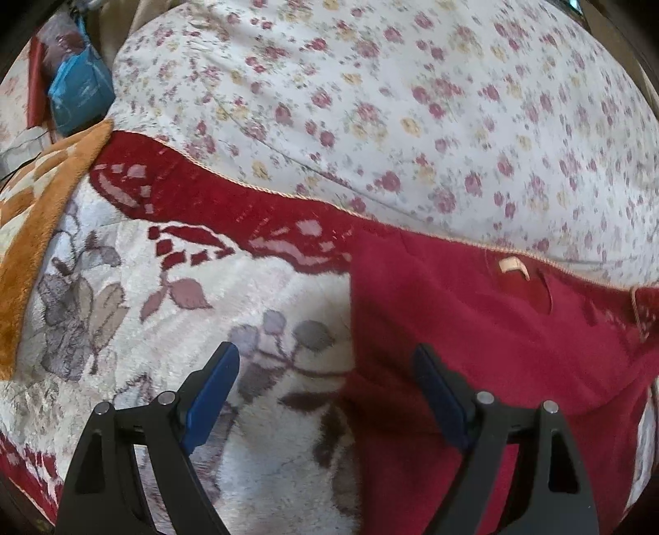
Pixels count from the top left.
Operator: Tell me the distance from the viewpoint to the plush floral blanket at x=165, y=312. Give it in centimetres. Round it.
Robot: Its depth is about 19 centimetres.
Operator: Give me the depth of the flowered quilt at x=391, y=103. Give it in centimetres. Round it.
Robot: Roughly 26 centimetres from the viewpoint.
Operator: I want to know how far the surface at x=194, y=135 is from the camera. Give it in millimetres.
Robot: Depth: 306 millimetres.
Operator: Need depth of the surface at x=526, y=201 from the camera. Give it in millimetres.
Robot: Estimated at 261 millimetres.
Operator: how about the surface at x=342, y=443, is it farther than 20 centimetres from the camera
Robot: No.
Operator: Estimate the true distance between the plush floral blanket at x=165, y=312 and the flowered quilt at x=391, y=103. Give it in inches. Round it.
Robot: It comes to 14 inches.
